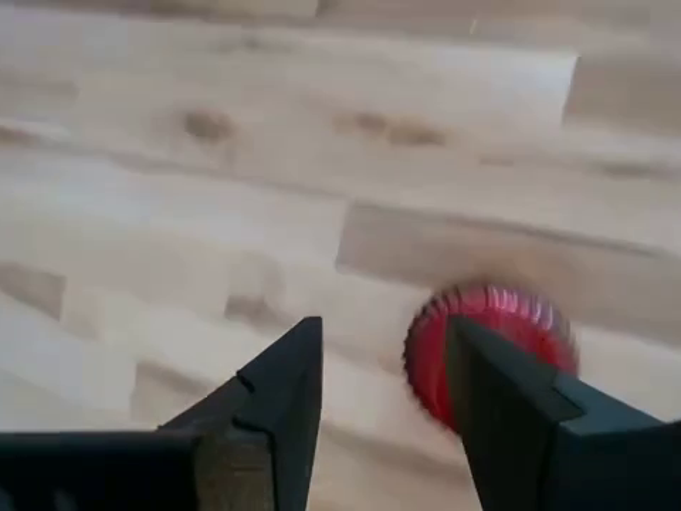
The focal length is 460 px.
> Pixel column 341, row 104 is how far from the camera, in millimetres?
I'd say 265 millimetres.
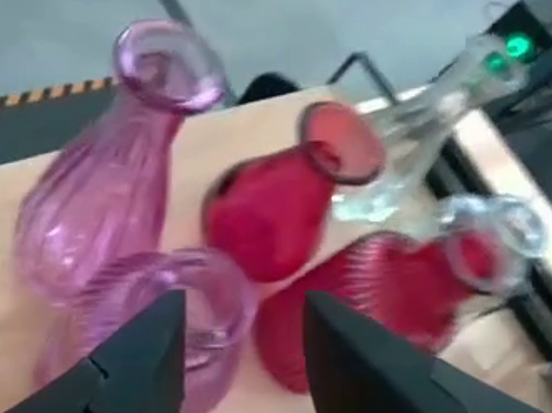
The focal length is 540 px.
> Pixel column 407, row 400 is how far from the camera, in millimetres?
I'd say 67 millimetres.
